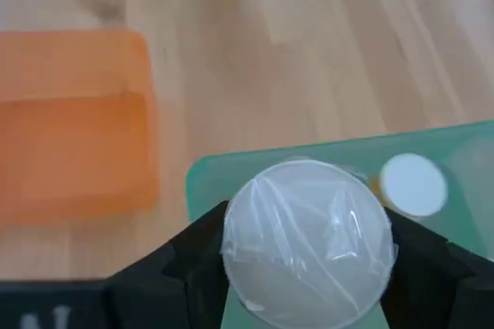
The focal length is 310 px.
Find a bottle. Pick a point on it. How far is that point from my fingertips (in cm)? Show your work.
Where the fingertips would meet: pixel (299, 221), depth ≈ 10.9 cm
Bottle: pixel (307, 246), depth ≈ 7.9 cm
Forward = object depth - fingertip depth = 7.9 - 10.9 = -3.0 cm
Right of the fingertips ≈ -0.1 cm
Down from the fingertips ≈ 0.1 cm
Total distance = √(forward² + right² + down²) = √((-3.0)² + (-0.1)² + 0.1²) = 3.0 cm
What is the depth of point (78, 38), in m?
0.226
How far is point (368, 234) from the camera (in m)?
0.080
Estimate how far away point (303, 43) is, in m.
0.334
